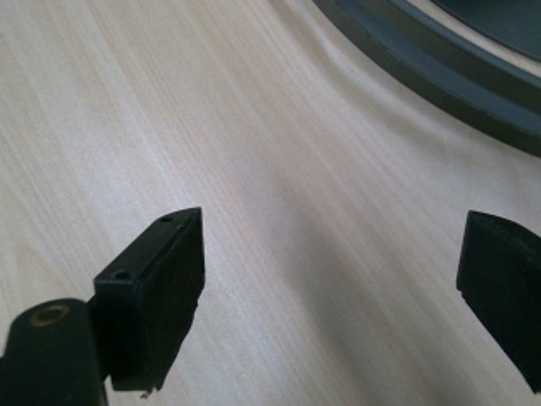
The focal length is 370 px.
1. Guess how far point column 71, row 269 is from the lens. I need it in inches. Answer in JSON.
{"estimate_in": 6.4}
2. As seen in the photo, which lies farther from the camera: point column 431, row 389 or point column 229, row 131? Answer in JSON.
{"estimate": "point column 229, row 131"}
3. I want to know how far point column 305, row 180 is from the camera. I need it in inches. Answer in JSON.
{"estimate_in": 5.8}
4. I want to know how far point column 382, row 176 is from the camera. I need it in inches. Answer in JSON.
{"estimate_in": 5.6}
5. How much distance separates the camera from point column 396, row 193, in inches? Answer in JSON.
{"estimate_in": 5.5}
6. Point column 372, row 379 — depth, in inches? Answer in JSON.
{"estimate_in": 5.2}
